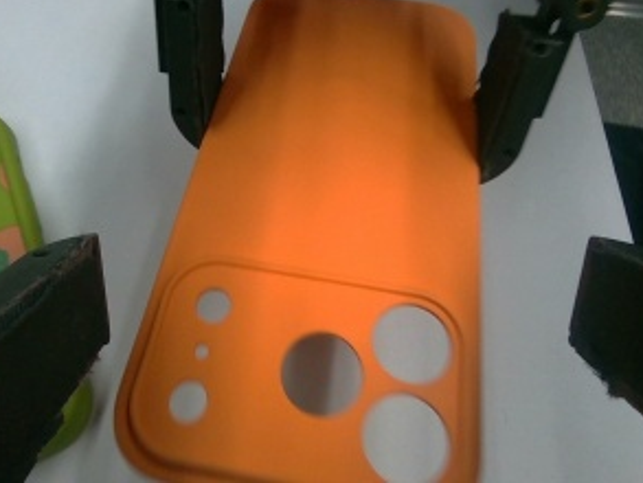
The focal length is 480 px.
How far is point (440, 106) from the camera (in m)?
0.139
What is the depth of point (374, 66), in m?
0.146
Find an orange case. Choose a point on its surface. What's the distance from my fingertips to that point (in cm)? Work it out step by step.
Where the fingertips would meet: at (337, 251), depth ≈ 11.4 cm
Orange case: at (325, 227), depth ≈ 11.8 cm
Forward = object depth - fingertip depth = 11.8 - 11.4 = 0.4 cm
Right of the fingertips ≈ -0.2 cm
Down from the fingertips ≈ -0.6 cm
Distance = sqrt(forward^2 + right^2 + down^2) = sqrt(0.4^2 + (-0.2)^2 + (-0.6)^2) = 0.7 cm
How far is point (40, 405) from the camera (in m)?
0.067
